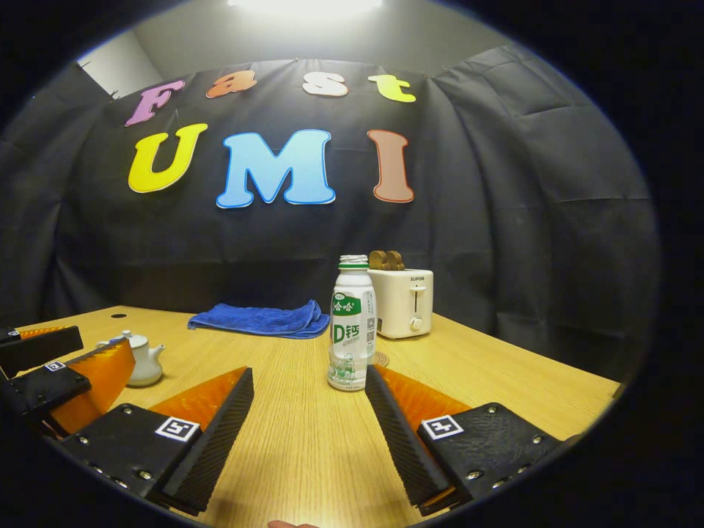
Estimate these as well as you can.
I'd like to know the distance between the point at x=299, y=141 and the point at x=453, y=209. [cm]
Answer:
roughly 54.1 centimetres
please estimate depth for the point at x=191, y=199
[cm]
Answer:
It's roughly 54.6 centimetres from the lens.
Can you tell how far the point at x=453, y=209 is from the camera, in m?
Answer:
Its depth is about 0.723 metres.
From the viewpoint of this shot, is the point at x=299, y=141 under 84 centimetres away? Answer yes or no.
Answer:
yes
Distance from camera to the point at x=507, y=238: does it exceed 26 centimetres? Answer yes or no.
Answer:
yes
